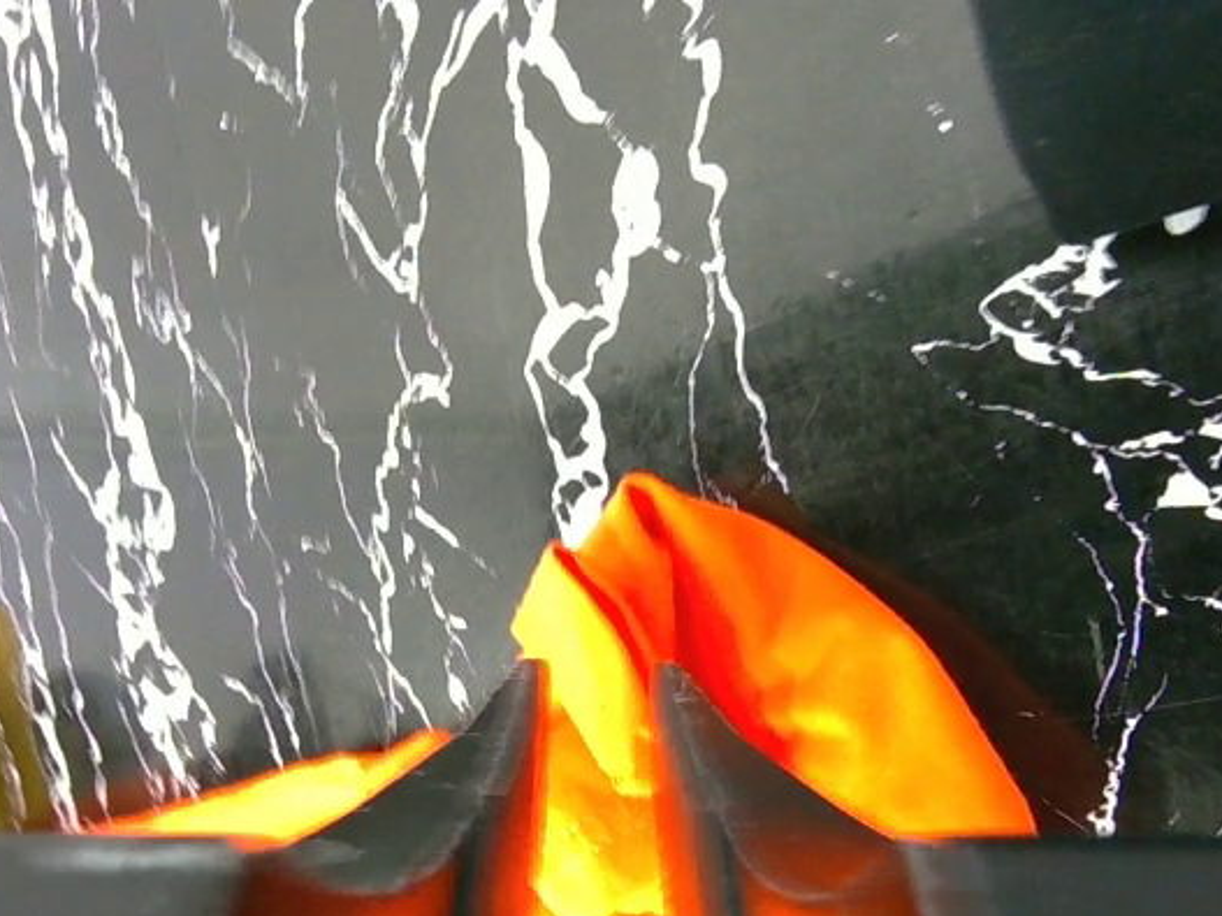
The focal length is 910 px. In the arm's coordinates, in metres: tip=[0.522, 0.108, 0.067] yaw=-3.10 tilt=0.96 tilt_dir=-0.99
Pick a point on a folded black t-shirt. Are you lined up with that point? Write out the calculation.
Folded black t-shirt: pixel (1155, 93)
Where the gripper would land if lowered vertically: (652, 667)
Gap right in the image ≈ 0.075 m
Gap up in the image ≈ 0.084 m
Image right, in the arm's axes = (cos(yaw), sin(yaw)) = (cos(-3.10), sin(-3.10)) = (-0.999, -0.042)
Image up, in the arm's axes = (-sin(yaw), cos(yaw)) = (0.042, -0.999)
Move = gap right × image right + gap up × image up = 0.075 × (-0.999, -0.042) + 0.084 × (0.042, -0.999) = (-0.071, -0.087) m
Target = tip + move = (0.522, 0.108) + (-0.071, -0.087) = (0.451, 0.021) m
Distance to move = √((-0.071)² + (-0.087)²) = 0.112 m
Lined up (within 0.02 m)? 0.112 ≥ 0.02, so no
